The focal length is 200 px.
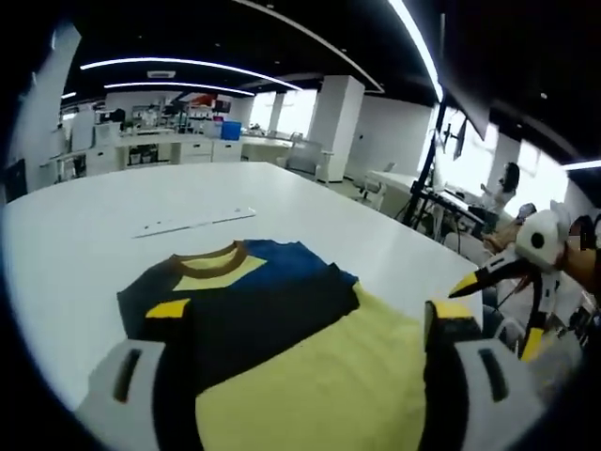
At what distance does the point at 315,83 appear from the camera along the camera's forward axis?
430.3 centimetres

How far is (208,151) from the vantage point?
1982 mm

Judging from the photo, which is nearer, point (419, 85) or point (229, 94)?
point (419, 85)

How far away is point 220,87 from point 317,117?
11.880ft

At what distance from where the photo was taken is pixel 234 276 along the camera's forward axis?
0.894ft

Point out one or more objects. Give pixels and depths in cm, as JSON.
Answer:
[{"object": "thin pale strip", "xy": [192, 224], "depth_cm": 37.5}]

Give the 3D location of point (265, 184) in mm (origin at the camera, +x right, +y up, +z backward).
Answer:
(-161, 142, -723)

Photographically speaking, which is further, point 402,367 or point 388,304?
point 388,304

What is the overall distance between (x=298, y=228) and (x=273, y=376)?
1.108ft

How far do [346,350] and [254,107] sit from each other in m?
6.983

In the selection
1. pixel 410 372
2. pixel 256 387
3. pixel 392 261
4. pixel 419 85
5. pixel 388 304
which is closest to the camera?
pixel 256 387

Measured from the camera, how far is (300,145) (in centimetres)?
277.2

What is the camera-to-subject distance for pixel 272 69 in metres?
3.882

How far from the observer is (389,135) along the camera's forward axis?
160.33 inches

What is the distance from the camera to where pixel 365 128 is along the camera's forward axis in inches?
173.09

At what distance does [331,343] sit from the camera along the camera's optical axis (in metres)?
0.207

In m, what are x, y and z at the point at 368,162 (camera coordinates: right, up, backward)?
(1.464, 1.475, -4.543)

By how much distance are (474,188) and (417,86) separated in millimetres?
2439
